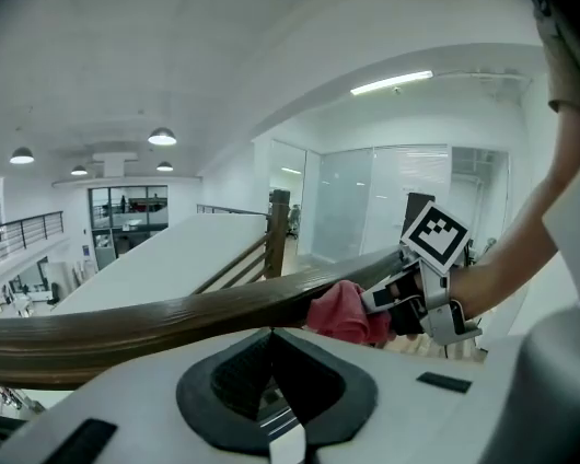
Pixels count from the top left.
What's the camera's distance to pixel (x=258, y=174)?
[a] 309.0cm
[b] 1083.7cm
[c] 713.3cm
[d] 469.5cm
a
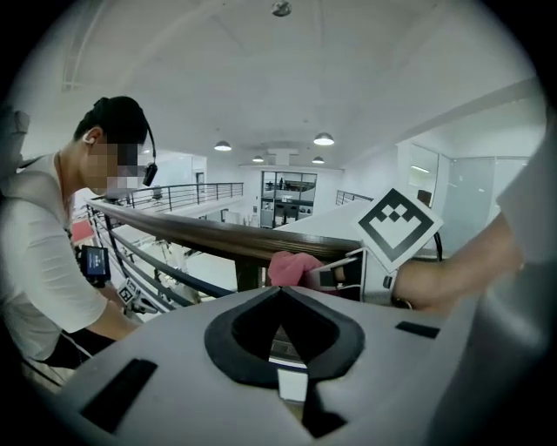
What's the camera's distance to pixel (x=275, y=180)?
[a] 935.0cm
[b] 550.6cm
a
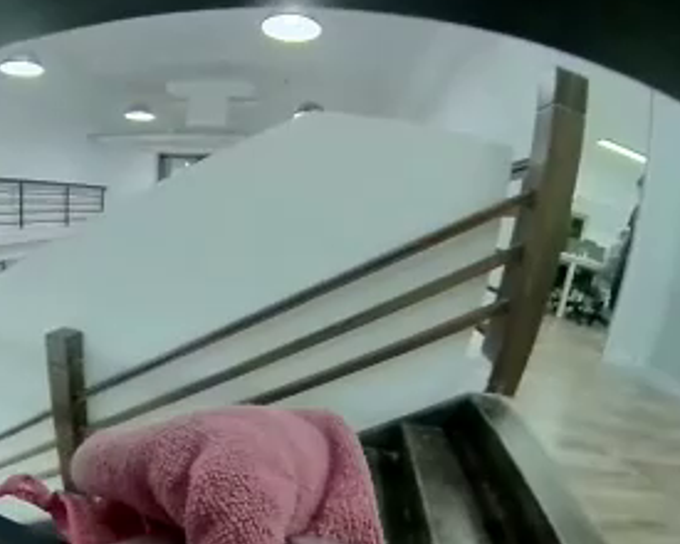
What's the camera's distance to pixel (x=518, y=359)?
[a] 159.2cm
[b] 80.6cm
a
